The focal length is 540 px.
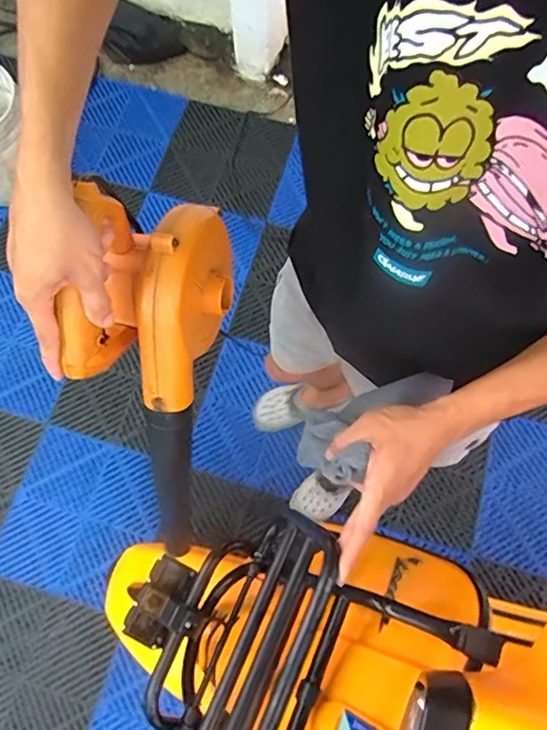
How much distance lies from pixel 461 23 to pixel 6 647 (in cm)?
155.6

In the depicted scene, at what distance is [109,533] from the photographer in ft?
4.611

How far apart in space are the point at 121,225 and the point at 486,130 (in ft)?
1.068

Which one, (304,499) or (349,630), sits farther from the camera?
(304,499)

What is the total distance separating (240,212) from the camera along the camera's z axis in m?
1.692

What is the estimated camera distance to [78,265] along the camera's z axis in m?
0.417

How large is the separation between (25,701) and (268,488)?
2.513 ft

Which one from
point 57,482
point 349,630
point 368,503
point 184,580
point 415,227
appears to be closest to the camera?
point 415,227

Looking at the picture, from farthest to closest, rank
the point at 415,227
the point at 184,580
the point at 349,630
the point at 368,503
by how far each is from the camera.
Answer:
the point at 184,580
the point at 349,630
the point at 368,503
the point at 415,227

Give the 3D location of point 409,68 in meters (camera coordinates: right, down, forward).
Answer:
(0.074, -0.160, 0.290)

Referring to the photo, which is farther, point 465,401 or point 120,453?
point 120,453

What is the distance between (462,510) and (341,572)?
1.063 m

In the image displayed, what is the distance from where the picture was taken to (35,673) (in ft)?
4.272

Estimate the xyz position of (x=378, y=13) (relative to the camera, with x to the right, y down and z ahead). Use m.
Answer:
(0.060, -0.200, 0.305)

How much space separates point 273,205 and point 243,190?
0.398 feet

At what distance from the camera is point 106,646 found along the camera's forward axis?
52.09 inches

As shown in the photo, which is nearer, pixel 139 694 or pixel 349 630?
pixel 349 630

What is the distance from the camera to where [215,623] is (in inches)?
27.69

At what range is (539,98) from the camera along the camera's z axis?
27.9 cm

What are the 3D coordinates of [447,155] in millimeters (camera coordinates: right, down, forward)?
(107, -129, 330)

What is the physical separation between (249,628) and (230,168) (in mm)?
1519

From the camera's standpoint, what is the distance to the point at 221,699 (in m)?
0.539

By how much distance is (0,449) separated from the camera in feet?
4.834
